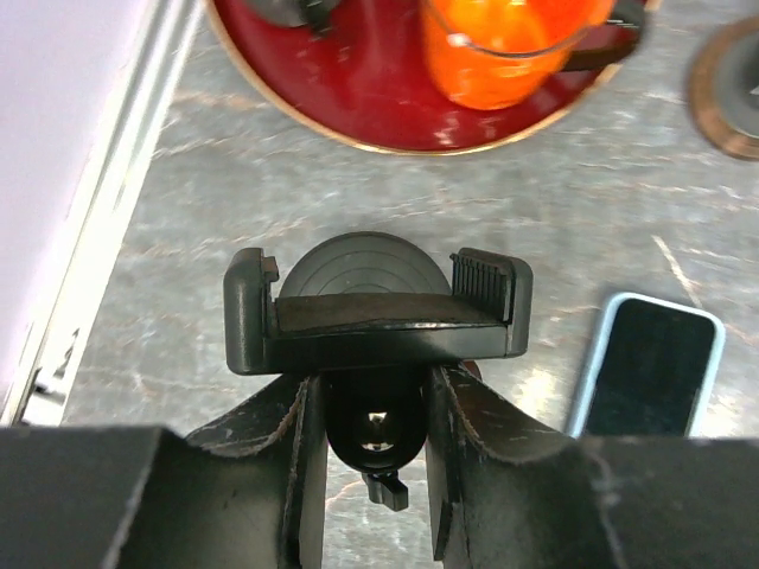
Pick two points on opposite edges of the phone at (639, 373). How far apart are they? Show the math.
Physical span: about 8.0 cm
Endpoints: (590, 359), (709, 394)
Span in pixels = sqrt((709 - 590)^2 + (394 - 359)^2) = 124 px
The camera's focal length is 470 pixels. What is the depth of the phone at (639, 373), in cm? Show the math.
Distance = focal length * physical span / span in pixels = 470 * 8.0 / 124 = 30.3 cm
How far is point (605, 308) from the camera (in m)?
0.311
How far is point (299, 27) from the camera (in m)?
0.313
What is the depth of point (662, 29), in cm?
30.8
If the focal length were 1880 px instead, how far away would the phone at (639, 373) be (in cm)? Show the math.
Distance = focal length * physical span / span in pixels = 1880 * 8.0 / 124 = 121.3 cm
